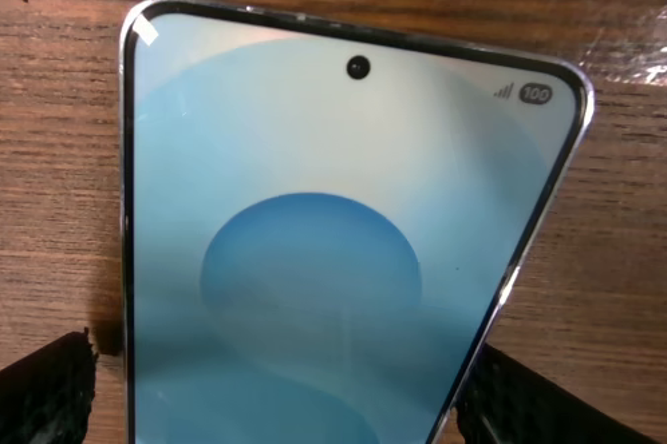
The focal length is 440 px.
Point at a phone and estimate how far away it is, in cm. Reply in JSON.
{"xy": [346, 150], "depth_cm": 7.1}
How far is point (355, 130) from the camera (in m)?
0.07
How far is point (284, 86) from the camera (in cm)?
6.8
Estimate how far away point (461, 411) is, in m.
0.10
